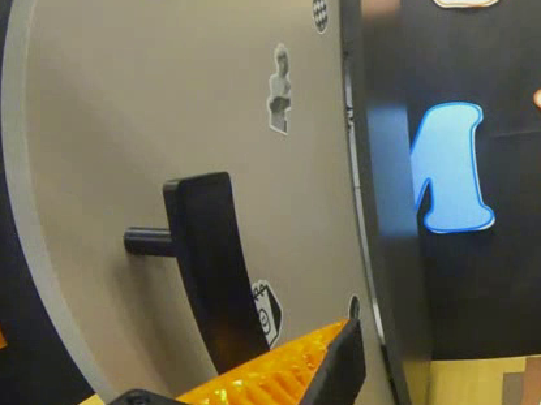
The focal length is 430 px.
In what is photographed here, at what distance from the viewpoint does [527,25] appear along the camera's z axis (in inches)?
27.93

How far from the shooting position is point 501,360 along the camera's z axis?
2.415 feet

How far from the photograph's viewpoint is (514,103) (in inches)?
29.09

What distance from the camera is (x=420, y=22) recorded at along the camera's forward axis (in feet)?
2.514

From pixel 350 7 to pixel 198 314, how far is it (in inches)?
15.11

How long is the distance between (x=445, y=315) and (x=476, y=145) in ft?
1.430

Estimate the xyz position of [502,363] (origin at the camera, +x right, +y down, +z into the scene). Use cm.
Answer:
(44.1, 40.9, 72.2)

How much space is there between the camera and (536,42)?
0.708m

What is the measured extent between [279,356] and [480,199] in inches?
30.83

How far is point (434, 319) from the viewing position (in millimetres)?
839

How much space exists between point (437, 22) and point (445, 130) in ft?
0.902

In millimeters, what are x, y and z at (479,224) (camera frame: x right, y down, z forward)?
(428, 60, 786)

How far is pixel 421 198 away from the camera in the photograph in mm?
804

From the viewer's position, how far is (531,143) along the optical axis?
73.8cm

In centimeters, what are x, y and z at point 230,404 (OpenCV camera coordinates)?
(-1.8, 6.1, 10.2)

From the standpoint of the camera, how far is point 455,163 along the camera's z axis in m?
0.782

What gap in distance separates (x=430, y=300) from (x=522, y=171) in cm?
38.0
